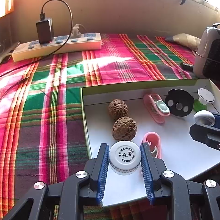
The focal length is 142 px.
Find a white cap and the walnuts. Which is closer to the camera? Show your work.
White cap: pixel (124, 157), depth: about 10.7 cm
Walnuts: pixel (124, 127), depth: about 15.3 cm
Compare the depths: 10.7 < 15.3
Answer: white cap
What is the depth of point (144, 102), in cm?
21.3
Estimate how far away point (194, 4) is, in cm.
42.9
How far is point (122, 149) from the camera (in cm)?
11.0
